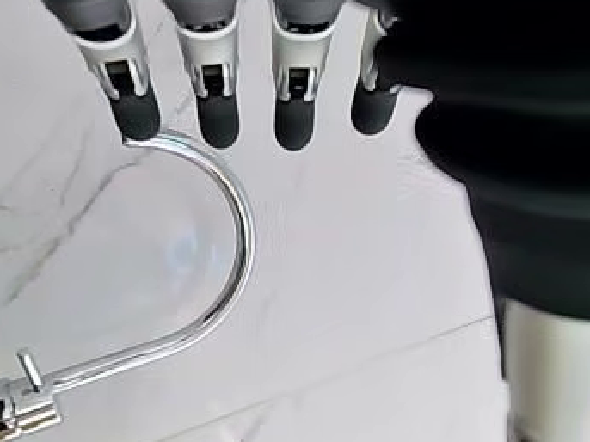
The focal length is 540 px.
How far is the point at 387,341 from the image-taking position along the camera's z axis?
68.1 cm

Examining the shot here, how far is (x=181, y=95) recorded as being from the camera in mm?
591

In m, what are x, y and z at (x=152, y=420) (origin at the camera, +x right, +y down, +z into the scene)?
(-0.158, 0.221, 0.573)

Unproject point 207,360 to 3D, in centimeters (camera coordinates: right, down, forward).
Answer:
(-10.1, 16.1, 59.6)

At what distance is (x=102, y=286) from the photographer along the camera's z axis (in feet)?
1.83

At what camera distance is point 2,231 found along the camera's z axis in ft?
1.73

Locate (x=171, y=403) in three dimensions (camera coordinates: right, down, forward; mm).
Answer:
(-139, 205, 581)

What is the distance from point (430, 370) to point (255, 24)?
490 millimetres

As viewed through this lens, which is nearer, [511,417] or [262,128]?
[511,417]

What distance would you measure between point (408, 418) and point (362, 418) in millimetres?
71

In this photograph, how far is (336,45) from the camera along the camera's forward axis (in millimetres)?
656

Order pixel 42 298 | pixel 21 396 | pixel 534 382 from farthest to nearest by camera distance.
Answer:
pixel 42 298 → pixel 21 396 → pixel 534 382

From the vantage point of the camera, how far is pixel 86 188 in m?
0.56

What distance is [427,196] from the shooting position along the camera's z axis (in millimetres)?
705

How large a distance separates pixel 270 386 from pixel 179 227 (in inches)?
8.52

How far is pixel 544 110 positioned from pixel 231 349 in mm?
587

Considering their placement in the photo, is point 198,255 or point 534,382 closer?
point 534,382

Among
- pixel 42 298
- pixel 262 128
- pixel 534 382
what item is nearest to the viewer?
pixel 534 382

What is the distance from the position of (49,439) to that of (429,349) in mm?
469

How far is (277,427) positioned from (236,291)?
0.709 feet

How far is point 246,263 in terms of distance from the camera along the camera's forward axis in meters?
0.50

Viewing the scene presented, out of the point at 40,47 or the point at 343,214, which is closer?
the point at 40,47

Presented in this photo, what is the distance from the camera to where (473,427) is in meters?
0.73
